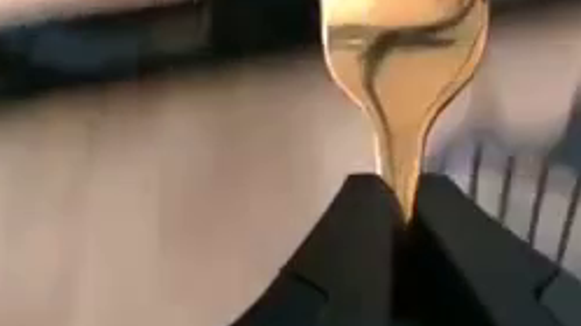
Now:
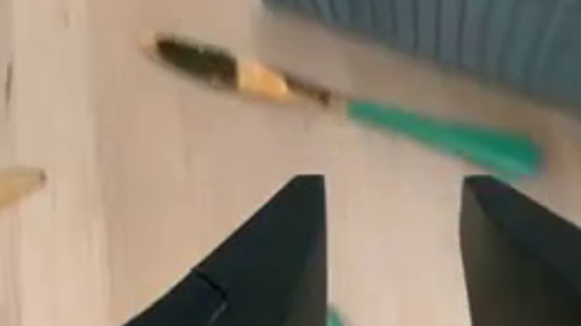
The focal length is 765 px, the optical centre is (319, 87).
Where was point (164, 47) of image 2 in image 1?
out of view
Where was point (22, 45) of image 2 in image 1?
out of view
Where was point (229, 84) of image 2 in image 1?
out of view
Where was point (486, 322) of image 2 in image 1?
on the gripper
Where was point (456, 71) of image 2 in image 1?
out of view
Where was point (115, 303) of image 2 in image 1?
out of view
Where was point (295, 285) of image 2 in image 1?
on the gripper
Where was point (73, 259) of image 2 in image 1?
out of view
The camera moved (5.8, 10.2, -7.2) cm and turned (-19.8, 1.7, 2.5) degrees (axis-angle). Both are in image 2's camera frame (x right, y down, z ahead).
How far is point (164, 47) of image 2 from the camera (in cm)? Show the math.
Same point in image 1: out of view, so can't triangulate
Depth ~ 43.2 cm
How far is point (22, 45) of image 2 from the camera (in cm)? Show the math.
Same point in image 1: out of view, so can't triangulate
Depth ~ 44.8 cm
